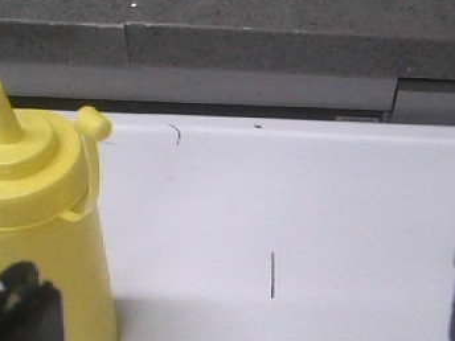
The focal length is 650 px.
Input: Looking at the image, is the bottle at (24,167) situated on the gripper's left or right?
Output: left
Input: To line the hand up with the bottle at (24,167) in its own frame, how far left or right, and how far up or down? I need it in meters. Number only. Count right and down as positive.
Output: (-0.095, 0.042)
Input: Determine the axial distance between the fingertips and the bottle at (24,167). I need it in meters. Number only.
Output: 0.154
